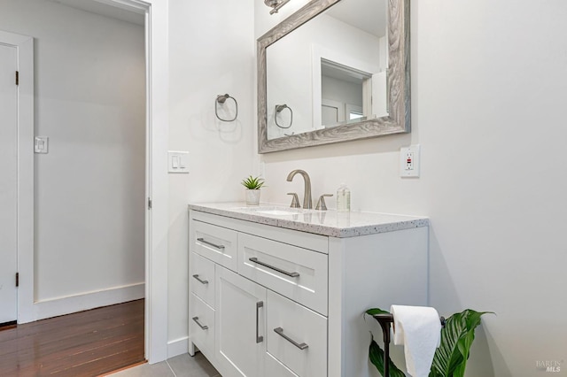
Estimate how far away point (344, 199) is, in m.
1.433
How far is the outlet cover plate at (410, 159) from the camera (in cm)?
121.6
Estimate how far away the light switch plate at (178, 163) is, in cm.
186.3
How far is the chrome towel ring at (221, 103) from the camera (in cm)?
201.6
